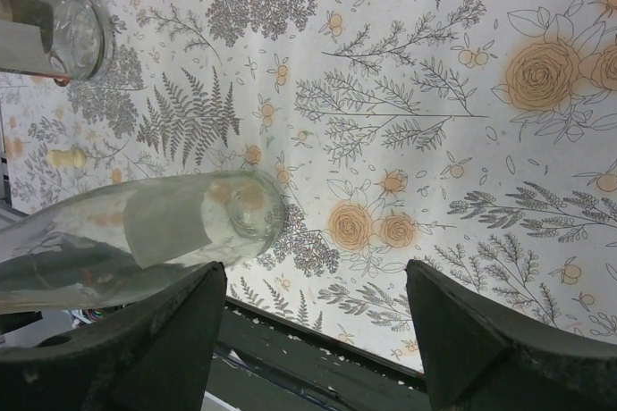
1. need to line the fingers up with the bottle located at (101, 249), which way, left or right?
left
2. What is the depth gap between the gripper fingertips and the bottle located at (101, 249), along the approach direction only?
approx. 1.7 inches
